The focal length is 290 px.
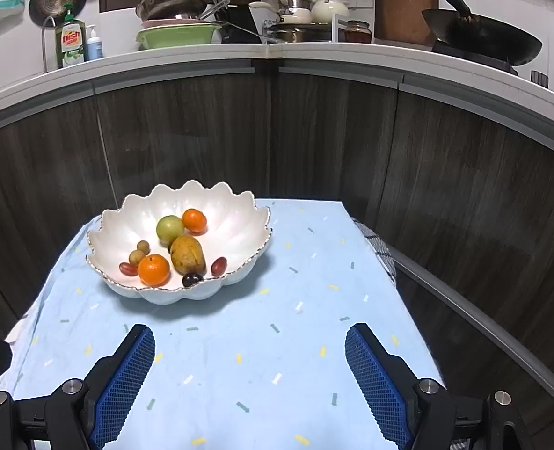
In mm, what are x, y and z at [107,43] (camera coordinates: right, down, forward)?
(-589, -684, 763)

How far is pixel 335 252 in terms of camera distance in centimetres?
46.5

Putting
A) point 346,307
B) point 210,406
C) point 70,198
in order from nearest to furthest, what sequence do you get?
1. point 210,406
2. point 346,307
3. point 70,198

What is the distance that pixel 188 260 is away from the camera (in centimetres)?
38.6

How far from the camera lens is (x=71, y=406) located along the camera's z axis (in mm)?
52

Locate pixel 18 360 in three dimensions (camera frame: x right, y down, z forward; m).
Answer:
(-0.335, 0.171, 0.230)

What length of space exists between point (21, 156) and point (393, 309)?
73.1 cm

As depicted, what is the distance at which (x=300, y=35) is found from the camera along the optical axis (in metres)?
1.03

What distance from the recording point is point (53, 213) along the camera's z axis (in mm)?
508

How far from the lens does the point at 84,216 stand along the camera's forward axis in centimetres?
56.2

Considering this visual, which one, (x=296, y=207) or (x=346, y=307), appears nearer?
(x=346, y=307)

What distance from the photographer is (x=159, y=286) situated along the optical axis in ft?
1.23

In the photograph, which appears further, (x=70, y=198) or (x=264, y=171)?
(x=264, y=171)

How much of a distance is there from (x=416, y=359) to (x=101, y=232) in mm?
481

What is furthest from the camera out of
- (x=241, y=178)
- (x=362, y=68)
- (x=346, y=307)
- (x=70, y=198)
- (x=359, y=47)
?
(x=241, y=178)

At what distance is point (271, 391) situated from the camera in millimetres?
262

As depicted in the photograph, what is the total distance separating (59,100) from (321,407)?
67.5 cm

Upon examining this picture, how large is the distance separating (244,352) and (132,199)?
0.34 metres

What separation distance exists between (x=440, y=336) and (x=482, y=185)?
1.031ft

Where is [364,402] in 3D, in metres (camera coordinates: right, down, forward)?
(0.095, 0.180, 0.248)

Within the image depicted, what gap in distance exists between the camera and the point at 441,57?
12.89 inches

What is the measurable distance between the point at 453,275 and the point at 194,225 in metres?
0.47

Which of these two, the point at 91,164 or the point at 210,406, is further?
the point at 91,164
